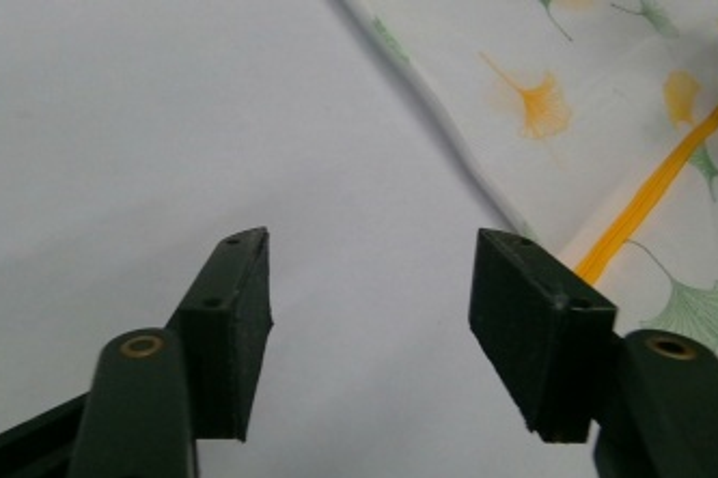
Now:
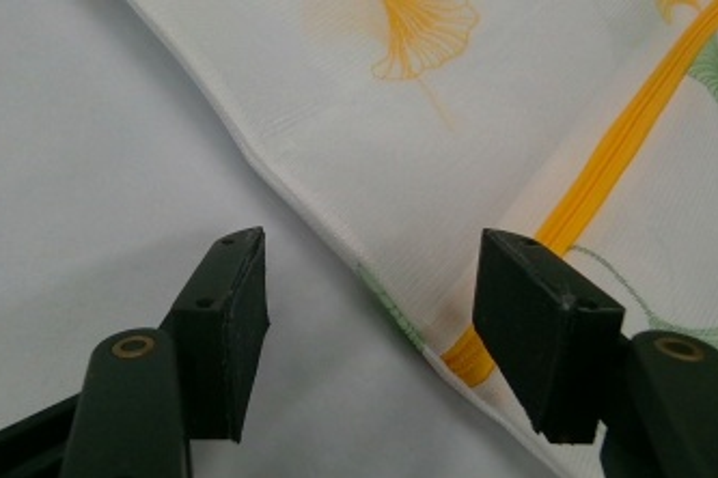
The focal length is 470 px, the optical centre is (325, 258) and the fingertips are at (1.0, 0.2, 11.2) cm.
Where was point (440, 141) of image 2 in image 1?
[554, 174]
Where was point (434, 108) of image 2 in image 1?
[550, 156]
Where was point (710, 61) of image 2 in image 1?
[701, 156]
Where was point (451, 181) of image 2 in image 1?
[560, 196]
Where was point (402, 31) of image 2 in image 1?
[531, 113]
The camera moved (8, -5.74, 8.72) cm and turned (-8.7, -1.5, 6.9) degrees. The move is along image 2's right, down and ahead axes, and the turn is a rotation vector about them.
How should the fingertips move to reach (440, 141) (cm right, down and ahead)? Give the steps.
Same point in image 1: (554, 174)
Lens distortion: small
Without the rotation = (554, 174) rotated by (8.7, 1.5, -6.9) degrees = (563, 66)
Disparity in x = 563 - 440 = 123 px
Pixels from centre = 563 - 325 = 238 px
Depth = (focal length * move right - pixels from centre * move ahead) / disparity = (470 * 8 - 238 * 8.72) / 123 = (3760 - 2075.36) / 123 = 1684.64 / 123 = 13.7 cm
Right of the camera = (x - centre x) * depth / focal length = (440 - 325) * 13.7 / 470 = 3.4 cm
Down from the camera = (y - centre y) * depth / focal length = (141 - 258) * 13.7 / 470 = -3.4 cm
From the fingertips = (right, down, depth) - fingertips = (3.4, -3.4, 13.7) - (1.0, 0.2, 11.2) = (2.4, -3.6, 2.5) cm
Between the fingers? no
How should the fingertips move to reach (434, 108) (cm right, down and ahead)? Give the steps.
Same point in image 1: (550, 156)
Lens distortion: small
Without the rotation = (550, 156) rotated by (8.7, 1.5, -6.9) degrees = (558, 47)
Disparity in x = 558 - 434 = 124 px
Pixels from centre = 558 - 325 = 233 px
Depth = (focal length * move right - pixels from centre * move ahead) / disparity = (470 * 8 - 233 * 8.72) / 124 = (3760 - 2031.76) / 124 = 1728.24 / 124 = 13.9 cm
Right of the camera = (x - centre x) * depth / focal length = (434 - 325) * 13.9 / 470 = 3.2 cm
Down from the camera = (y - centre y) * depth / focal length = (108 - 258) * 13.9 / 470 = -4.4 cm
From the fingertips = (right, down, depth) - fingertips = (3.2, -4.4, 13.9) - (1.0, 0.2, 11.2) = (2.2, -4.6, 2.7) cm
Between the fingers? no
